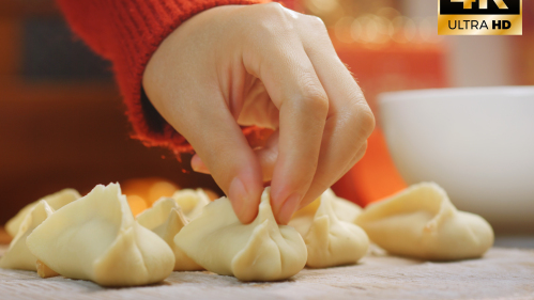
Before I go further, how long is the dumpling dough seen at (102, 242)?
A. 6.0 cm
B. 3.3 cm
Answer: A
